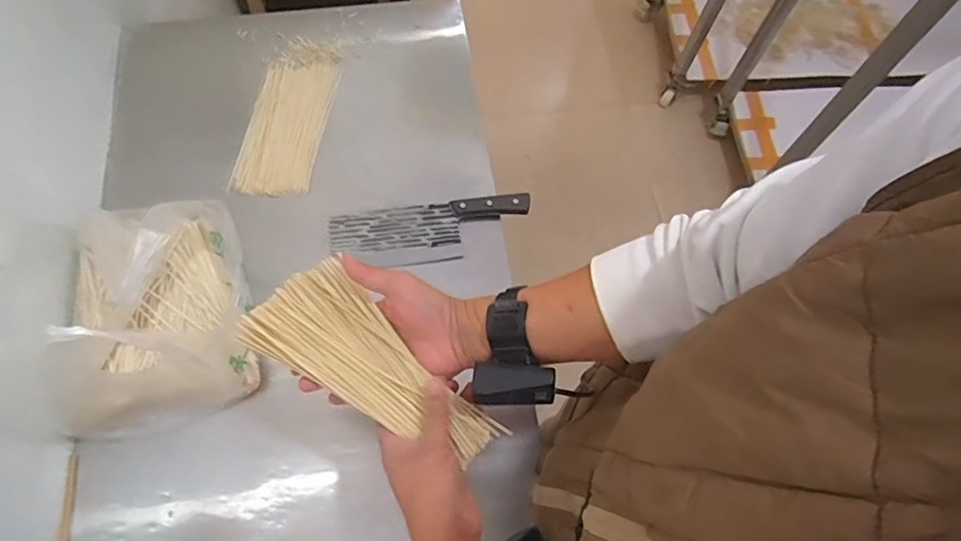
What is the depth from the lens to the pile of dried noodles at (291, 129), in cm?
92.2
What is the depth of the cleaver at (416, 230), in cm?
84.9
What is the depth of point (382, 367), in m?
0.52
